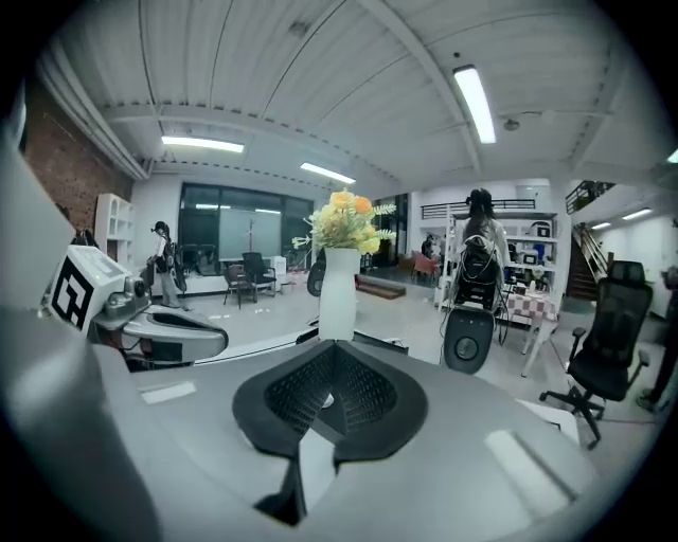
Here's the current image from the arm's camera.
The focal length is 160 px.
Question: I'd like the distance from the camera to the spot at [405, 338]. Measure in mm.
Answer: ~1924 mm

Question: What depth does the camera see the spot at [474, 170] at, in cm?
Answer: ~237.5 cm

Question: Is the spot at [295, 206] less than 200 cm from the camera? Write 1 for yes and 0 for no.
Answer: 0

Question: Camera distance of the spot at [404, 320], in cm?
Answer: ~241.4 cm

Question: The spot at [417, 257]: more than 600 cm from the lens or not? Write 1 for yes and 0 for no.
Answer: 0

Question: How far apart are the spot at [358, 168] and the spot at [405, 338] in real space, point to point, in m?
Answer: ~3.113 m

